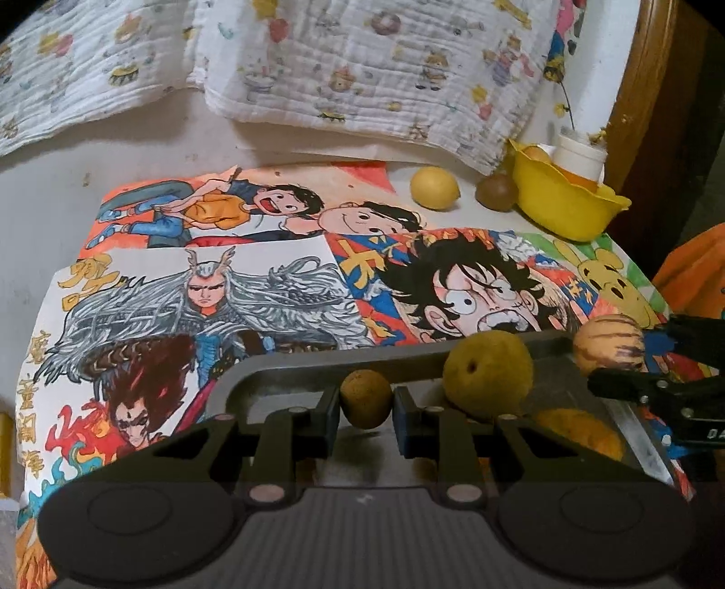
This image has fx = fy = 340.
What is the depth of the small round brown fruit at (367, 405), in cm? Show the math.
Physical span ≈ 2.8 cm
Edges: (361, 369), (371, 428)
Span in pixels = √((371 - 361)² + (428 - 369)²) = 60 px
Distance from the camera = focal length · physical span / span in pixels = 340 · 2.8 / 60 = 15.9 cm
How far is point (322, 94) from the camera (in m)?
0.32
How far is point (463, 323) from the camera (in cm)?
26.6
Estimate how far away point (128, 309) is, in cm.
19.3
